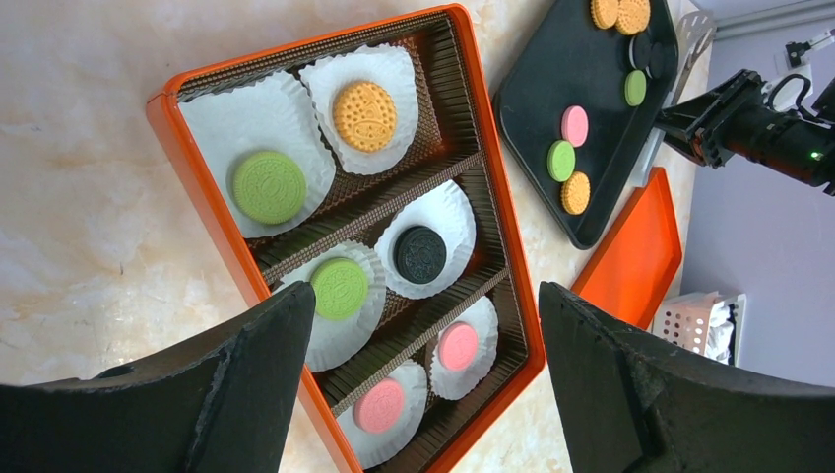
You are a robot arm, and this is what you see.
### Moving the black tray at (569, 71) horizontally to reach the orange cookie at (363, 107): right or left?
left

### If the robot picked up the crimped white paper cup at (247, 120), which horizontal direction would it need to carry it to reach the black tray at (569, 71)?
right

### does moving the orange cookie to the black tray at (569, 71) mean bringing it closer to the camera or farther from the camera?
farther

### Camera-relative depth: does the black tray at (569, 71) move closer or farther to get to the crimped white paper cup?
closer

